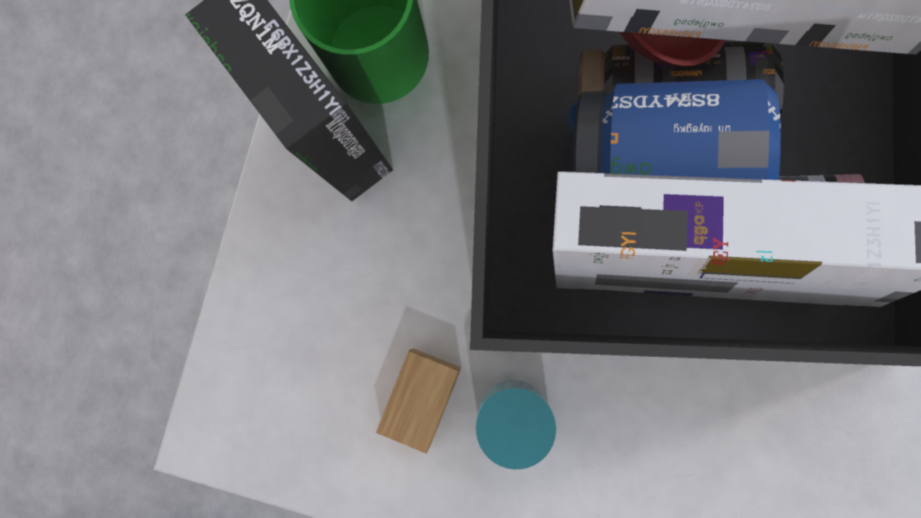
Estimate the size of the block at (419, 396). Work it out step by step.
Actual span ≈ 6.3 cm
Edges: (401, 443), (435, 357)
Span in the image = √((435 - 401)² + (443 - 357)²) = 92 px
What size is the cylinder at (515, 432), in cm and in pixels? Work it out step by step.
Actual span ≈ 5.6 cm
Edges: (515, 380), (515, 469)
Span in the image = 469 - 380 = 89 px
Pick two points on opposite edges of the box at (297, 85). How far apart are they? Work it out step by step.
Actual span ≈ 3.9 cm
Edges: (260, 114), (319, 68)
Span in the image = √((319 - 260)² + (114 - 68)²) = 75 px
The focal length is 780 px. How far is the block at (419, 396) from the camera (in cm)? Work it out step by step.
Depth = focal length × actual span / span in the image = 780 × 6.3 / 92 = 53.4 cm
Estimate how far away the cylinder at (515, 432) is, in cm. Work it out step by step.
Depth = focal length × actual span / span in the image = 780 × 5.6 / 89 = 49.1 cm
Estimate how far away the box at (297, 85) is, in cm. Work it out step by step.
Depth = focal length × actual span / span in the image = 780 × 3.9 / 75 = 40.6 cm
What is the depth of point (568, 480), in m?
0.563
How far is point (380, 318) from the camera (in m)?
0.578
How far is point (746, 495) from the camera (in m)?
0.556
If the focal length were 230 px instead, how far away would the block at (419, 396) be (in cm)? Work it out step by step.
Depth = focal length × actual span / span in the image = 230 × 6.3 / 92 = 15.8 cm
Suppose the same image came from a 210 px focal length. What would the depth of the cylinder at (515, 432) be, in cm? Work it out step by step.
Depth = focal length × actual span / span in the image = 210 × 5.6 / 89 = 13.2 cm
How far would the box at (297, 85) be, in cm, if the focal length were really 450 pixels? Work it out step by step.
Depth = focal length × actual span / span in the image = 450 × 3.9 / 75 = 23.4 cm
